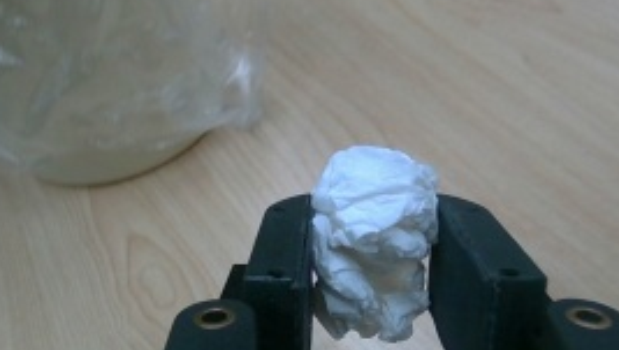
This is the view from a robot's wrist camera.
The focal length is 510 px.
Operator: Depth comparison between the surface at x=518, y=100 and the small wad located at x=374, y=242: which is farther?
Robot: the surface at x=518, y=100
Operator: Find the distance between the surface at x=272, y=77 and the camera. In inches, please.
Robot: 12.1 inches, roughly.
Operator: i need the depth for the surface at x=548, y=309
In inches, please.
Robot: Its depth is about 2.7 inches.
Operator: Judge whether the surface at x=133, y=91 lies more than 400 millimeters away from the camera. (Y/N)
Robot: N.
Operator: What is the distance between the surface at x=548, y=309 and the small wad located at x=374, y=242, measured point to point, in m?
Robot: It comes to 0.031 meters.
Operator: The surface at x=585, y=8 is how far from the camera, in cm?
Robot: I'd say 30.7 centimeters.
